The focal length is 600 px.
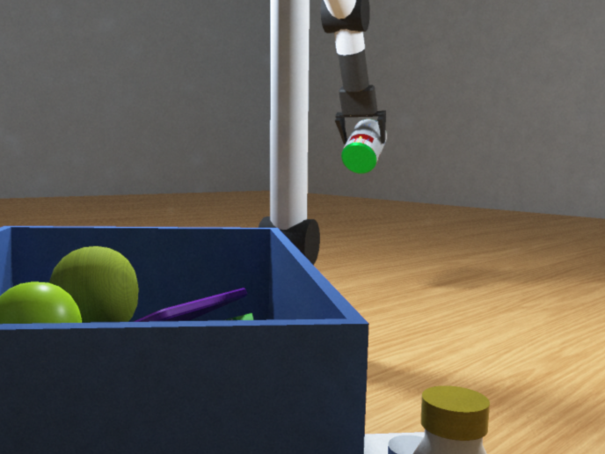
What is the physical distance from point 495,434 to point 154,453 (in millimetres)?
493

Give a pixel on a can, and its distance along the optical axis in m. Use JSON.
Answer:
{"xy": [363, 147], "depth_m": 1.207}

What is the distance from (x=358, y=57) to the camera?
113.6 cm

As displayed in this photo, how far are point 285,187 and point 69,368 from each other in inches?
22.79

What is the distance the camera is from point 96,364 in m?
0.289

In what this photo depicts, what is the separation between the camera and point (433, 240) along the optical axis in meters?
2.264

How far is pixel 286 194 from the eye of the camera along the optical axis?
0.847 metres

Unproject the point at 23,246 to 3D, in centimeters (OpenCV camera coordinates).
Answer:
(-30.3, 2.1, 64.9)

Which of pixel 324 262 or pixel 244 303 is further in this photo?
pixel 324 262

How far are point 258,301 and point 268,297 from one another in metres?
0.012

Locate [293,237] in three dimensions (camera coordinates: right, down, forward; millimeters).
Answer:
(-13, 14, 847)

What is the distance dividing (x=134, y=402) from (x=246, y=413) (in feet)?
0.181

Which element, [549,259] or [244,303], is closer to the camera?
[244,303]

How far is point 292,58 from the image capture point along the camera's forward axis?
0.817 metres

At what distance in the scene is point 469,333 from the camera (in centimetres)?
106.5

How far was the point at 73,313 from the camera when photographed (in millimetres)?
399

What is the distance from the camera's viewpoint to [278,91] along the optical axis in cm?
82.8

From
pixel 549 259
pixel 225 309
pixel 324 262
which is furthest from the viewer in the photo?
pixel 549 259
